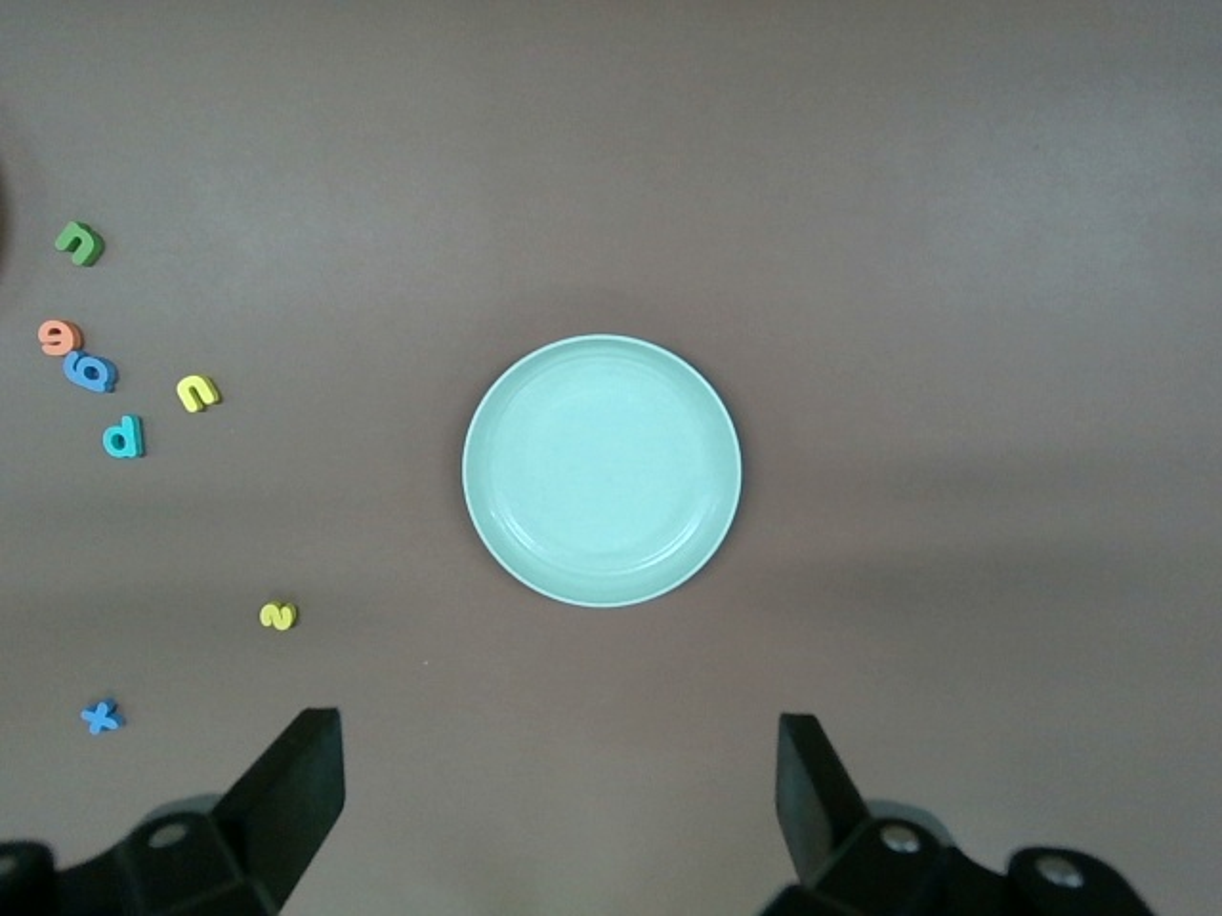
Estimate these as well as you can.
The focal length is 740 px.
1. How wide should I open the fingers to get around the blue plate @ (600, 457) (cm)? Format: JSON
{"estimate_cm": 19.8}
